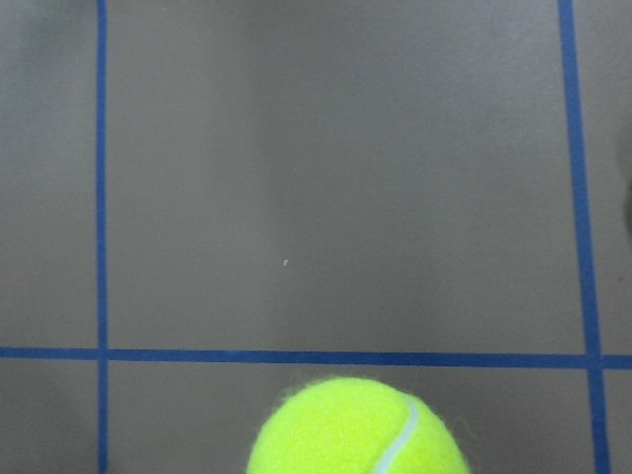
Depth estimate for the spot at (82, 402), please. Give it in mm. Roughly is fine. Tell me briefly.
440 millimeters, roughly.
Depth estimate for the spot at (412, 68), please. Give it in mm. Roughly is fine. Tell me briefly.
392 millimeters, roughly.
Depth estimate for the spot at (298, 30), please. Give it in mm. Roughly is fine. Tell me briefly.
418 millimeters, roughly.
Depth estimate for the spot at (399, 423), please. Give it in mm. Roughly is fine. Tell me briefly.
141 millimeters, roughly.
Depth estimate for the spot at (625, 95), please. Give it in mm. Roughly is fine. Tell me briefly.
353 millimeters, roughly.
